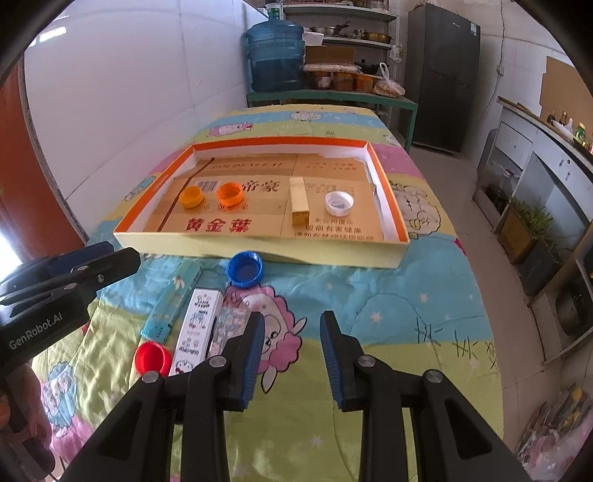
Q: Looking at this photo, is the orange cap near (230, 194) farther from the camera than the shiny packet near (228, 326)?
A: yes
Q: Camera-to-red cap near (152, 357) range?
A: About 13.9 cm.
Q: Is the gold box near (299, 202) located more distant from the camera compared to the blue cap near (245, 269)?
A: yes
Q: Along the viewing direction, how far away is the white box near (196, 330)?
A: I'd estimate 15.0 cm.
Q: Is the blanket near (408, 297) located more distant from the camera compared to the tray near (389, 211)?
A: no
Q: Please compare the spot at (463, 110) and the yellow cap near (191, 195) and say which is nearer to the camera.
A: The yellow cap near (191, 195) is nearer the lens.
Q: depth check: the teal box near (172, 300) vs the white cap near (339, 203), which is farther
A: That's the white cap.
